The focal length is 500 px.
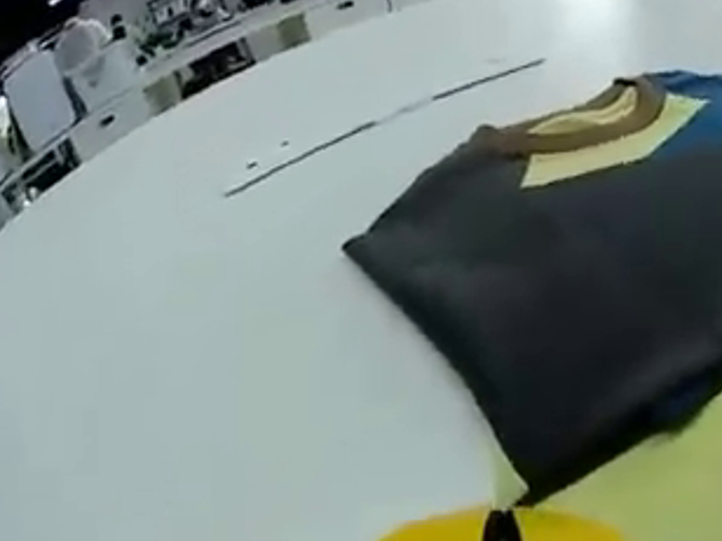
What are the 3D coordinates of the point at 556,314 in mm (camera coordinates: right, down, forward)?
(65, 15, 157)

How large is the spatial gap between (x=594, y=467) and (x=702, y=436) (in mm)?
33

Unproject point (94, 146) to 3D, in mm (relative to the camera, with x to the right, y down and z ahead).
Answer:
(-1214, -544, 1923)

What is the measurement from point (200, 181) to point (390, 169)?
0.207m

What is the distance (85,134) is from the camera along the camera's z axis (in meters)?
1.884

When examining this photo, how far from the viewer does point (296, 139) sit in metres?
0.413

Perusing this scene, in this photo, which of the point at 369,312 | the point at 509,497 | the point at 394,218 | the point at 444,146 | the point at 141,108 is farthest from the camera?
the point at 141,108

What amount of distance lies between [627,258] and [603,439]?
0.260 feet

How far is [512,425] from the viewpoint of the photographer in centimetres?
13.1

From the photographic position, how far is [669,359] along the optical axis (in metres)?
0.125

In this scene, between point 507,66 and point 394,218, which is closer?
point 394,218

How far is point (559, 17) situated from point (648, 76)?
289mm

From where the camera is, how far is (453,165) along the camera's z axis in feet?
0.887

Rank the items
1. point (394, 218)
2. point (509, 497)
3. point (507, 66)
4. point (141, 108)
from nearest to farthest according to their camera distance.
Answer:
point (509, 497) → point (394, 218) → point (507, 66) → point (141, 108)

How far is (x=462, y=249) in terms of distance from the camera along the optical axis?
0.676 feet

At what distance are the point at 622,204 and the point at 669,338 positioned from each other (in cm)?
8.3

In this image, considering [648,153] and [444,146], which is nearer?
[648,153]

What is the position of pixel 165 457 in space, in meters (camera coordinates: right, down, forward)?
(-0.085, 0.073, 0.183)

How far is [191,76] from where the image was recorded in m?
4.465

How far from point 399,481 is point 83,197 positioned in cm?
64.7

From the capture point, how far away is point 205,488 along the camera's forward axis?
0.164 meters

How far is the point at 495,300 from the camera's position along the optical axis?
173 mm

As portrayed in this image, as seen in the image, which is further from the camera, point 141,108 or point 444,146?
point 141,108
